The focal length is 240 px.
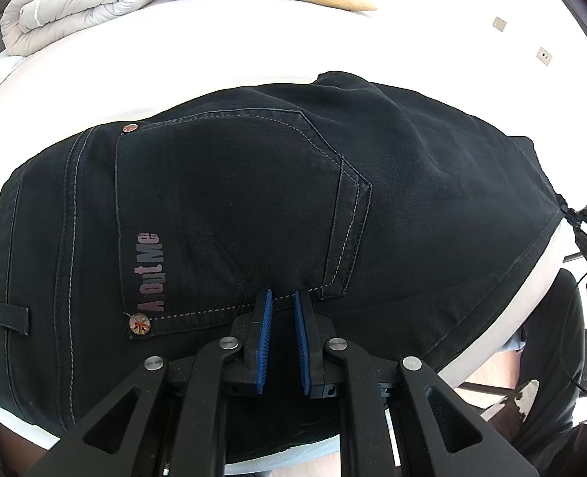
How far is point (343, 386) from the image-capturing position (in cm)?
6.4

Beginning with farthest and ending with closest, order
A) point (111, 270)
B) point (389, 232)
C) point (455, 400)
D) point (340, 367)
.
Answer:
point (389, 232) → point (111, 270) → point (340, 367) → point (455, 400)

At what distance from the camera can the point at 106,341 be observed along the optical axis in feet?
0.279

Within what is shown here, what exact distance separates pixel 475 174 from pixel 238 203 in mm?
207

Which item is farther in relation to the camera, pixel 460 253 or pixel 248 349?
pixel 460 253

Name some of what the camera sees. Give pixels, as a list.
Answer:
- white bed sheet [210,59]

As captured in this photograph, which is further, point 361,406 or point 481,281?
point 481,281

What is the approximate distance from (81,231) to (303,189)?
124 millimetres

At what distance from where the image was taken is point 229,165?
122 millimetres

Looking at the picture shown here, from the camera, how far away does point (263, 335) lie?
8.0 centimetres

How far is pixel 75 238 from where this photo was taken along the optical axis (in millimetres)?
89

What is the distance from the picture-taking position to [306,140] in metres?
0.139

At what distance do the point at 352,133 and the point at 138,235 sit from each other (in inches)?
5.72

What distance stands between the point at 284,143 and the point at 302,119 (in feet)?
0.091

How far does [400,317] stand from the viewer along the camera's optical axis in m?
0.122

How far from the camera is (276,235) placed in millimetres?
122

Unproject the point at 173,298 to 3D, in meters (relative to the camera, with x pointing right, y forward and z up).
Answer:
(-0.056, 0.102, -0.028)

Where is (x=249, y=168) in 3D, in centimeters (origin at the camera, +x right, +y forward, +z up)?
(-2.3, 12.4, 3.7)
